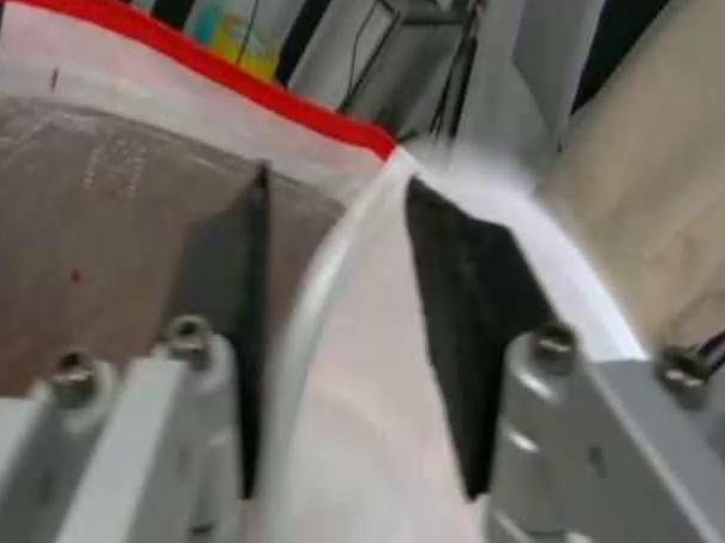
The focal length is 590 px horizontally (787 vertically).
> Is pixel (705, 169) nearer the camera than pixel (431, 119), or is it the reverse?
pixel (705, 169)
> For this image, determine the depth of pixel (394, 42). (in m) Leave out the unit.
1.72
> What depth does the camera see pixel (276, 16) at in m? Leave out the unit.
1.27
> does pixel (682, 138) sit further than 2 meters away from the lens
nope
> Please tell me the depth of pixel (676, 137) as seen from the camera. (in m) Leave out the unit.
0.79
